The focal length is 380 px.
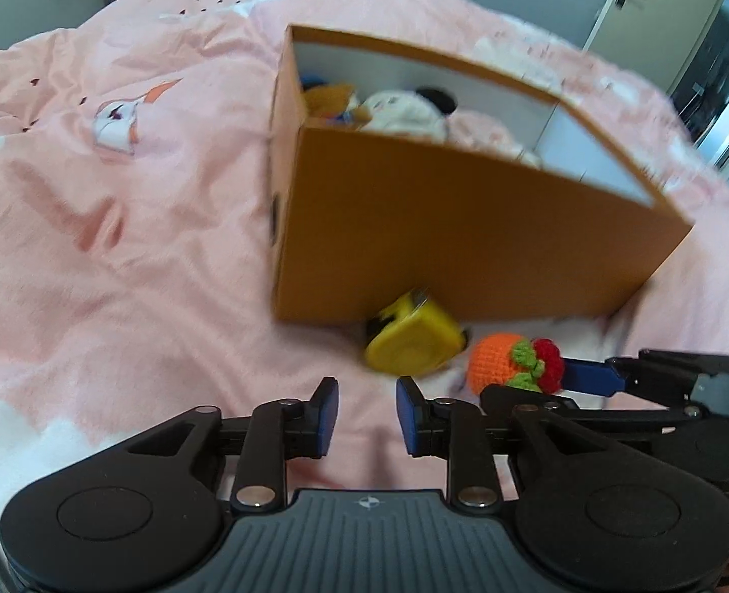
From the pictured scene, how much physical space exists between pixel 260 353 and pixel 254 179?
0.480ft

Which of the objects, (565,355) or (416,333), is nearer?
(416,333)

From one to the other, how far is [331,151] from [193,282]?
0.125 meters

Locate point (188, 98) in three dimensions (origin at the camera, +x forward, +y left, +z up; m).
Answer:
(0.296, 0.168, 0.189)

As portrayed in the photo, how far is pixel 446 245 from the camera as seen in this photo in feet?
0.578

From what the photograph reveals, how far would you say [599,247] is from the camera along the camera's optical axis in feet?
0.658

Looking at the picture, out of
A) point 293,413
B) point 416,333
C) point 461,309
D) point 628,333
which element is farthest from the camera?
point 628,333

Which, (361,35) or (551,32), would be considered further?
(551,32)

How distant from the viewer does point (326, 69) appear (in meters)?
0.282

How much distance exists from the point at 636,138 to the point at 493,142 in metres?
0.503

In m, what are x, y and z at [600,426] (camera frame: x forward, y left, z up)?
(0.115, -0.088, -0.049)

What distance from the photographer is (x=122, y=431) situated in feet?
0.328

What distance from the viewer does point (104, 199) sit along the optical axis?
203 millimetres

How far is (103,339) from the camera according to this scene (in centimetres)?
12.8

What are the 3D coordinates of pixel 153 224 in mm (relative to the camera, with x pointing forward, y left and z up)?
(221, 141, 48)

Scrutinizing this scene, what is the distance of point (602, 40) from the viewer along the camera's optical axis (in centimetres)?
139.9

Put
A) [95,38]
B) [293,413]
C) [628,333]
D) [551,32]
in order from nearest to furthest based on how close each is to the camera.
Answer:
[293,413], [628,333], [95,38], [551,32]

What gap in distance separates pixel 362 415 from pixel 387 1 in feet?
1.760

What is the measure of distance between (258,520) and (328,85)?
30.1 cm

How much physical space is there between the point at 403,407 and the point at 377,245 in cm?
7.5

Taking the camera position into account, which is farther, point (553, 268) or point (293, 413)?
point (553, 268)

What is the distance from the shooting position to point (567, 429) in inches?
3.19

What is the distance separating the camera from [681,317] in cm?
23.9
